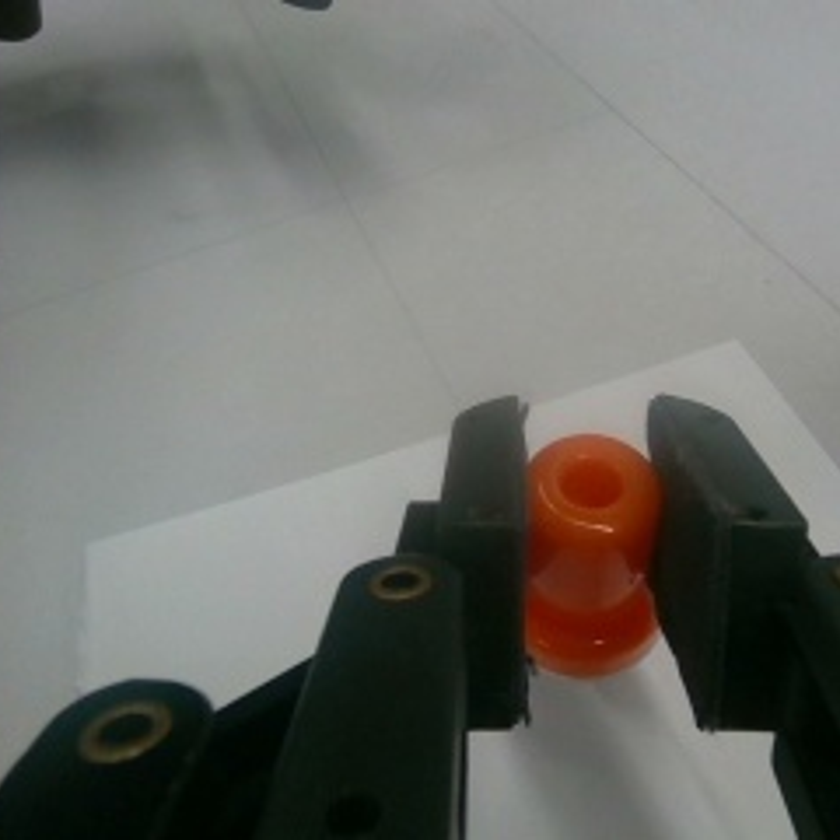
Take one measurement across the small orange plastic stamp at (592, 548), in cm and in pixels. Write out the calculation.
Physical size ≈ 3.0 cm
Opposite edges: (589, 674), (596, 436)
Size in pixels = √((596 - 589)² + (674 - 436)²) = 238 px
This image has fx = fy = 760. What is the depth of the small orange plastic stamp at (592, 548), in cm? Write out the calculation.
Depth = focal length · physical size / size in pixels = 760 · 3.0 / 238 = 9.6 cm
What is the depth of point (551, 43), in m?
0.283
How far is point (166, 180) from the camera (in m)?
0.249
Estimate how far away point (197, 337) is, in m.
0.198
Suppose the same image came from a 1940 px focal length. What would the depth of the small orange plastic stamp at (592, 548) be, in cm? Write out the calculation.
Depth = focal length · physical size / size in pixels = 1940 · 3.0 / 238 = 24.5 cm
